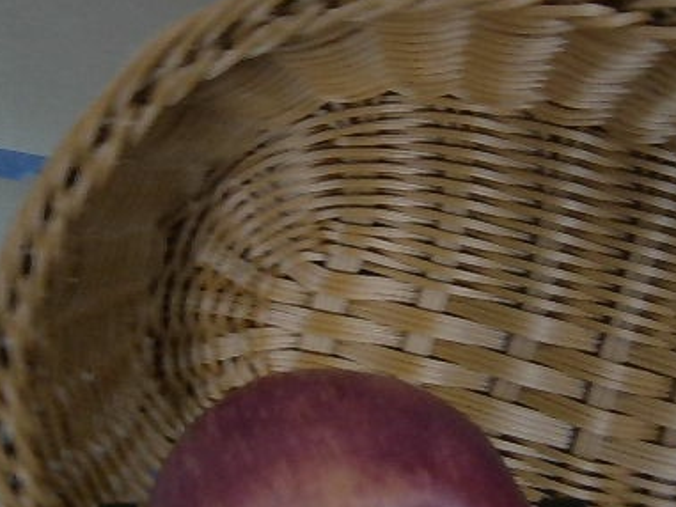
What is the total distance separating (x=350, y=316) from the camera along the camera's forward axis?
281 mm

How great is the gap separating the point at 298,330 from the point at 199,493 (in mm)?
154

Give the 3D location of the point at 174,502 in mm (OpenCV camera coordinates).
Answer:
(-26, 39, 129)

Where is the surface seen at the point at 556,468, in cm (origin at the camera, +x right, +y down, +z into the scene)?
(7.5, 7.4, 29.3)

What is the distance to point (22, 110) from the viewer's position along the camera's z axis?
0.273 meters

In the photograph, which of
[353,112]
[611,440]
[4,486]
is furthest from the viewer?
[611,440]

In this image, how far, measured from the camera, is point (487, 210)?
0.279m

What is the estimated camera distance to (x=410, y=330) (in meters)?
0.283

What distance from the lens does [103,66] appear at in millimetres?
273

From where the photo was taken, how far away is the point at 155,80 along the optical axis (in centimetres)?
20.7

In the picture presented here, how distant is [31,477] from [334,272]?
11.4cm

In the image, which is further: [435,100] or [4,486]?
[435,100]

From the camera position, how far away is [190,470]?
0.132 m

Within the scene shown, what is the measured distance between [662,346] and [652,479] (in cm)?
4.6

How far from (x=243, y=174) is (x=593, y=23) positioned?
115 millimetres

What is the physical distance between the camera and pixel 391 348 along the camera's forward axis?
28.3 cm

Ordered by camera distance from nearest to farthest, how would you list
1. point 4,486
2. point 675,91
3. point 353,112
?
point 4,486 → point 675,91 → point 353,112

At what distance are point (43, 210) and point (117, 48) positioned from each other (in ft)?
0.284

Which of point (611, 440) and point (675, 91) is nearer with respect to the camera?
point (675, 91)

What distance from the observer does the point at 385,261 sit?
27.9 centimetres

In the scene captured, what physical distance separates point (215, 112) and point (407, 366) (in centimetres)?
11.0

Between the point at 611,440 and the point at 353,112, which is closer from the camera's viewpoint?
the point at 353,112

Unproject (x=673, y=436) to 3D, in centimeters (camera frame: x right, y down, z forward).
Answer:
(11.5, 6.3, 29.5)
